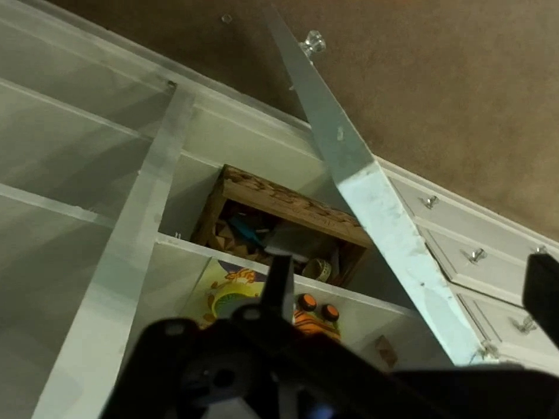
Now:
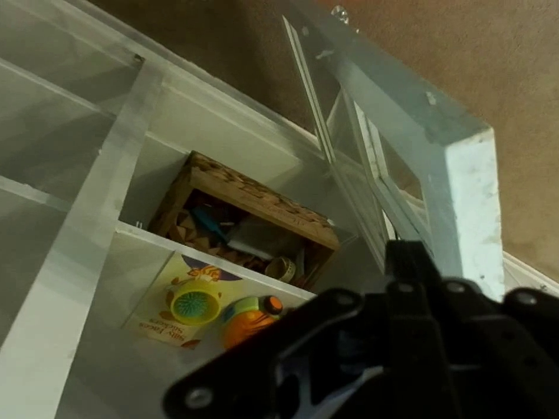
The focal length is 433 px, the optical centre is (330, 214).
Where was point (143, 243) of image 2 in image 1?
[182, 252]
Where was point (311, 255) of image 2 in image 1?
[345, 254]
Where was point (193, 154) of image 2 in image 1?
[225, 167]
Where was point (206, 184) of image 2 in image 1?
[239, 194]
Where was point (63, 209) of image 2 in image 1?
[109, 225]
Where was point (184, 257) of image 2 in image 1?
[221, 262]
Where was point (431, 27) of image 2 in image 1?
[450, 20]
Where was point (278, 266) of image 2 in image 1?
[313, 267]
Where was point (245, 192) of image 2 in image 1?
[276, 199]
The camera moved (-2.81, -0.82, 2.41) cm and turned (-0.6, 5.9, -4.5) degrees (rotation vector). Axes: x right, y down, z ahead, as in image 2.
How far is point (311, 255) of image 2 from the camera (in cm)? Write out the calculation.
Same point in image 1: (345, 254)
Lens distortion: small
Corrected for the turn = (345, 254) rotated by (0.6, -5.9, 4.5) degrees = (297, 249)
Disparity in x = 297 - 311 = -14 px
Pixels from centre = 297 - 330 = -33 px
Depth = (focal length × move right - pixels from centre × move ahead) / disparity = (433 × (-2.81) - (-33) × 2.41) / (-14) = (-1216.73 - (-79.53)) / (-14) = -1137.2 / (-14) = 81.2 cm
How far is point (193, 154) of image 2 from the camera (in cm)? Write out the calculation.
Same point in image 1: (225, 167)
Lens distortion: small
Corrected for the turn = (225, 167) rotated by (0.6, -5.9, 4.5) degrees = (181, 151)
Disparity in x = 181 - 193 = -12 px
Pixels from centre = 181 - 330 = -149 px
Depth = (focal length × move right - pixels from centre × move ahead) / disparity = (433 × (-2.81) - (-149) × 2.41) / (-12) = (-1216.73 - (-359.09)) / (-12) = -857.64 / (-12) = 71.5 cm
